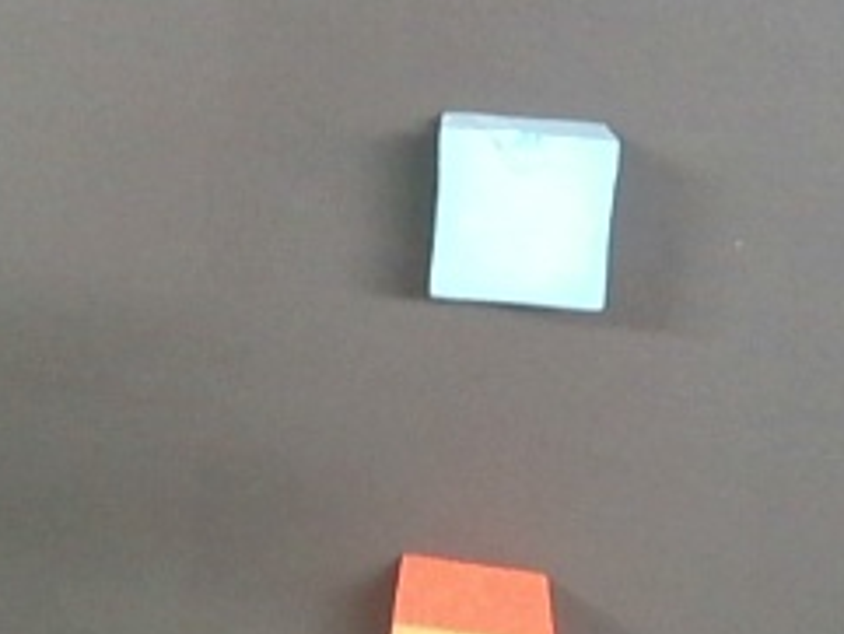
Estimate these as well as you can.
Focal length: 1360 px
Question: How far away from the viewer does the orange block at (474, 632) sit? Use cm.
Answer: 51.0

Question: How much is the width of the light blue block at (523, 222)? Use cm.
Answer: 5.8

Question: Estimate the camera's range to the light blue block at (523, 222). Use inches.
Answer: 18.3

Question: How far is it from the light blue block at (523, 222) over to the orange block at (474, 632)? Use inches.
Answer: 6.3

